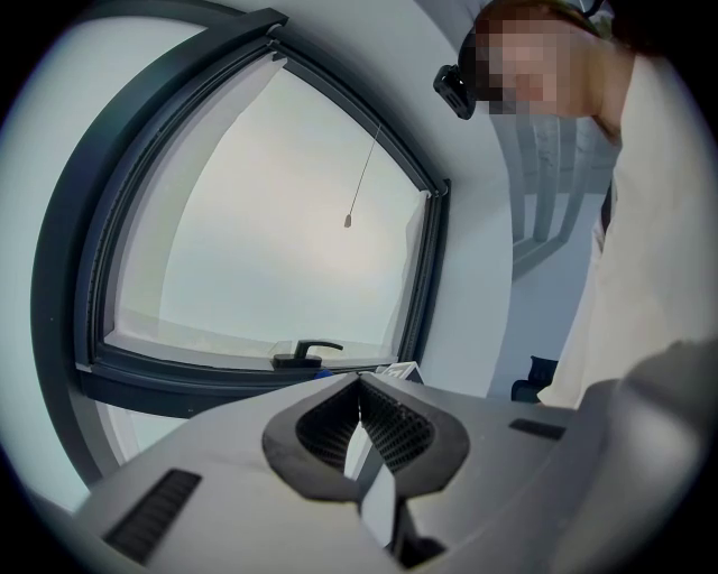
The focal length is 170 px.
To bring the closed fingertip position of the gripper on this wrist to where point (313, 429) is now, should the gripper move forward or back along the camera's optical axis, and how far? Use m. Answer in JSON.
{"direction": "back", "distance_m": 0.048}

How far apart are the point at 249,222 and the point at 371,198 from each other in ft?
1.20

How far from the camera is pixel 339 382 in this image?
9.2cm

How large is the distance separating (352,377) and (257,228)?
1.108ft

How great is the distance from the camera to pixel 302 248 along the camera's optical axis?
0.37m

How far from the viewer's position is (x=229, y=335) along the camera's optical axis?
28.2 centimetres

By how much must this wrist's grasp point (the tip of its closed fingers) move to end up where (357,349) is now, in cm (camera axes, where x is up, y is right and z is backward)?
(-13.7, -1.4, -40.5)

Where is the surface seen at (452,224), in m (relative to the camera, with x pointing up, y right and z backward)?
(0.269, 0.391, -0.633)

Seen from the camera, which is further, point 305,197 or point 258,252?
point 305,197

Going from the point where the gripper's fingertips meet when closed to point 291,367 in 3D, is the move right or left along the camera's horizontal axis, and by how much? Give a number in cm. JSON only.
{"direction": "left", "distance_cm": 15.5}

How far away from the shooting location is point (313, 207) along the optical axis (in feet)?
1.24

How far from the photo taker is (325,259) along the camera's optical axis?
415 millimetres

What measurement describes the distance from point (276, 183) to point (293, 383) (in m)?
0.43

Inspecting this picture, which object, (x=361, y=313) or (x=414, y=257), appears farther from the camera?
(x=414, y=257)

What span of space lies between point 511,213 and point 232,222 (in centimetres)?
84.2

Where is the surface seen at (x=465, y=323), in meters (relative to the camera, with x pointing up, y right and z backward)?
(-0.119, 0.361, -0.519)

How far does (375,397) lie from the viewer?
84 millimetres

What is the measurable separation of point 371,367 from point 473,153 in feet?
2.90

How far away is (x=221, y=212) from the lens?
251mm

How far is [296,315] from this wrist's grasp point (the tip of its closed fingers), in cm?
30.8

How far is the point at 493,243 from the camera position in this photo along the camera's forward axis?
19.89 inches

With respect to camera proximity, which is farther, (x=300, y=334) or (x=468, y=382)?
(x=468, y=382)

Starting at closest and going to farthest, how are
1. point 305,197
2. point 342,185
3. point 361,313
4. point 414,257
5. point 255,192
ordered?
1. point 255,192
2. point 305,197
3. point 342,185
4. point 361,313
5. point 414,257

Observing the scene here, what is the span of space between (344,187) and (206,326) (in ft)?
1.53

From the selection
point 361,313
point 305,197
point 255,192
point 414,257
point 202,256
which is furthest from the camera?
point 414,257

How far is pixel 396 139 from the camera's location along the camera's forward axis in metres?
0.44

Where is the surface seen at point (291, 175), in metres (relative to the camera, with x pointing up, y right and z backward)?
(0.260, -0.156, -0.330)
